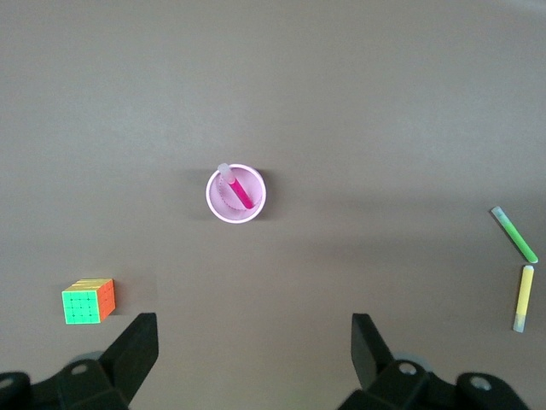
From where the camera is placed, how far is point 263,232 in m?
0.609

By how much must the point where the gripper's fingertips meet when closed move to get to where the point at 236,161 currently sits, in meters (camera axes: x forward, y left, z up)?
(0.426, 0.059, 0.146)

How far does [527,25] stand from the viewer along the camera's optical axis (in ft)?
1.848

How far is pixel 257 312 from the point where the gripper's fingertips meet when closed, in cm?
48.6

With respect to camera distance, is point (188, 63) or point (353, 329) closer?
point (353, 329)

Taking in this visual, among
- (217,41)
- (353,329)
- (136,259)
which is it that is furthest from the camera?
(136,259)

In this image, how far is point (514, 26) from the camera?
563mm

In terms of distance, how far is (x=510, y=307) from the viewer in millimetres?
638

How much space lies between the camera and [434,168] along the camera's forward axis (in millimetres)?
598

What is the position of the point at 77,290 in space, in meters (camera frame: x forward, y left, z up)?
(0.562, 0.340, -0.141)

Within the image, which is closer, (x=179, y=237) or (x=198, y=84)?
(x=198, y=84)

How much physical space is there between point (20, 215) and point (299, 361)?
59.1 centimetres

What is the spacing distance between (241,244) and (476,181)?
44.8 cm

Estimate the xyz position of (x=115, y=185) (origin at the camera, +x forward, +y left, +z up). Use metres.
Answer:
(0.593, 0.288, 0.041)

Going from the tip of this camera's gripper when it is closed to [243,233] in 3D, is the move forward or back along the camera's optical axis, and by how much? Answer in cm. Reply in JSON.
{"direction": "forward", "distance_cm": 44.4}

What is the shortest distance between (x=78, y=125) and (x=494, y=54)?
73.8 centimetres

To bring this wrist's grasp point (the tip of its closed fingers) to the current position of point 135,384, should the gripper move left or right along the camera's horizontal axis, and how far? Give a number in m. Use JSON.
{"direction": "left", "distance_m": 0.044}

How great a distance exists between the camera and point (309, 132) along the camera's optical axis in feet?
1.919

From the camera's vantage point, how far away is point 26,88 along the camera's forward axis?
0.568 meters

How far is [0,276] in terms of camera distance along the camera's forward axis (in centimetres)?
61.3

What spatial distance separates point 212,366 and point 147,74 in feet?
1.818

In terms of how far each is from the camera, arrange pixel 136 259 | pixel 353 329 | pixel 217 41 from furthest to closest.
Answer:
pixel 136 259 → pixel 217 41 → pixel 353 329

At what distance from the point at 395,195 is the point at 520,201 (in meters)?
0.236

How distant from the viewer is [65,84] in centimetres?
56.8

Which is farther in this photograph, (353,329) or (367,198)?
(367,198)

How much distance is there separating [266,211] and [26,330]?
1.691 ft

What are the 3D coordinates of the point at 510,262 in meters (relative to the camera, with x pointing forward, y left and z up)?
(0.625, -0.448, -0.103)
